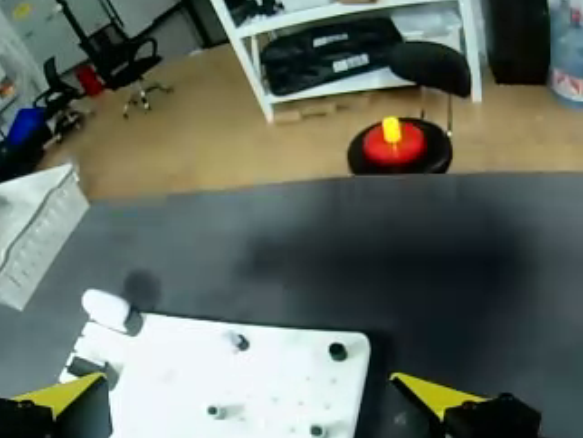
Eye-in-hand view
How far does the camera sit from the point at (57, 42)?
Roughly 357 cm
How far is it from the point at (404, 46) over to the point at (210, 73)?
Roughly 244 cm
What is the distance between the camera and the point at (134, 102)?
Roughly 332 cm
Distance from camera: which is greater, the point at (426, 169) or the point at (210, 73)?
The point at (210, 73)
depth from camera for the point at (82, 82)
Roughly 396 cm
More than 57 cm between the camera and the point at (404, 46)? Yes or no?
Yes
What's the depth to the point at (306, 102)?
Roughly 209 cm
